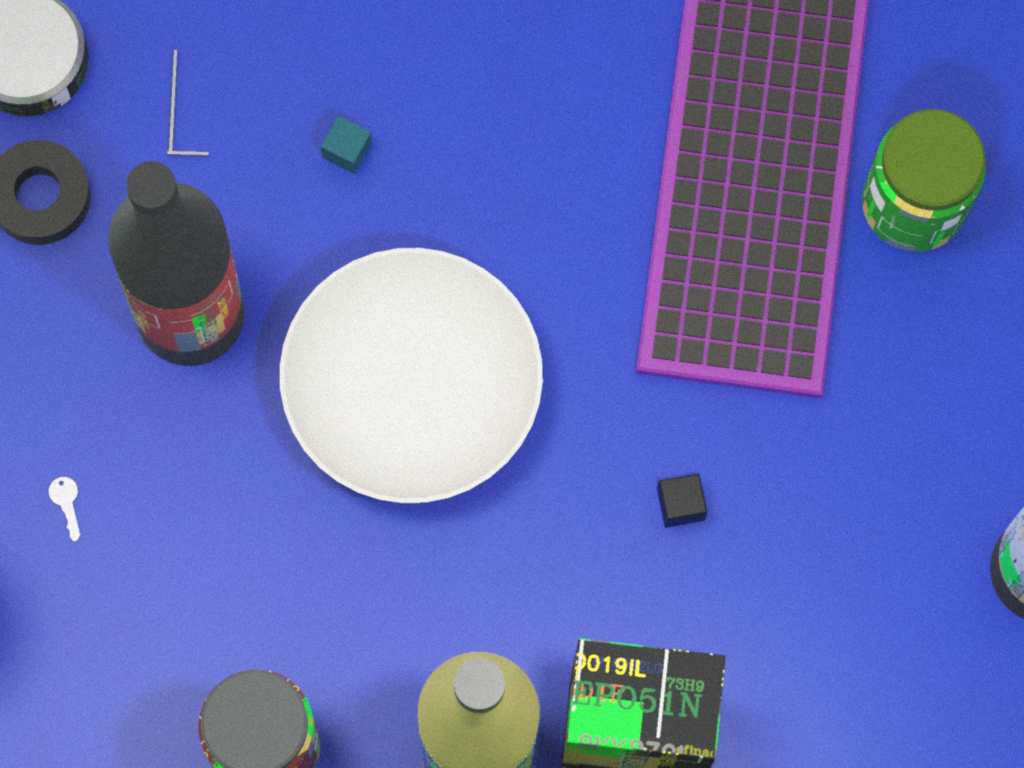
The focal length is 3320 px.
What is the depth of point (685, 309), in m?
2.309
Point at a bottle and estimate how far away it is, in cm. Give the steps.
Location: (176, 268)
Edge pixels: (120, 281), (229, 244)
Span in pixels = sqrt((229 - 120)**2 + (281 - 244)**2) = 115 px
Real span ~ 7.4 cm
Depth = focal length * real span / span in pixels = 3320 * 7.4 / 115 = 213.6 cm
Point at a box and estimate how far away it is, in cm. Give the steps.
Location: (642, 707)
Edge pixels: (568, 702), (719, 718)
Span in pixels = sqrt((719 - 568)**2 + (718 - 702)**2) = 152 px
Real span ~ 9.5 cm
Depth = focal length * real span / span in pixels = 3320 * 9.5 / 152 = 207.5 cm
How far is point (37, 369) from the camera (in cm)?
230.6
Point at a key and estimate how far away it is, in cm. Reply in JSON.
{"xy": [65, 502], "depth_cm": 228.0}
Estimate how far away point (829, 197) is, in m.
2.330
